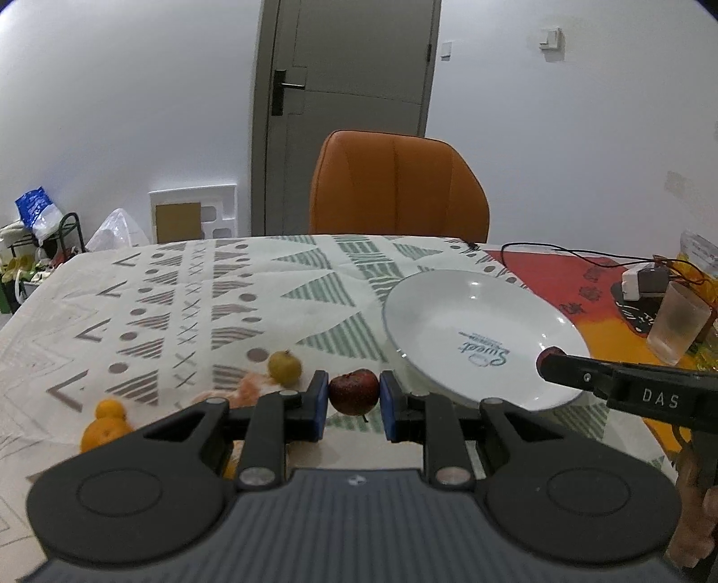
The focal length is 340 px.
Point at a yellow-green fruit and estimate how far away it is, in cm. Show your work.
Pixel: (284, 367)
Edges: (267, 369), (302, 369)
Size in the image = 302 - 267 = 35 px
Physical size ≈ 2.6 cm
Depth = focal length · physical size / size in the image = 340 · 2.6 / 35 = 25.3 cm
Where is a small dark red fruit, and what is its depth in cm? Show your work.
Pixel: (353, 390)
Edges: (354, 371), (354, 416)
Size in the image = 416 - 371 = 45 px
Physical size ≈ 1.8 cm
Depth = focal length · physical size / size in the image = 340 · 1.8 / 45 = 13.6 cm
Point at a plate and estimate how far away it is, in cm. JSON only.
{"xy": [449, 323], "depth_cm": 32.7}
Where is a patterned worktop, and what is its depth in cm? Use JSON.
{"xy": [180, 305], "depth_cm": 30.9}
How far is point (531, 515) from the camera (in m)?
0.04
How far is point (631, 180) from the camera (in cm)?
58.2
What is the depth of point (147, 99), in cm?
110.1
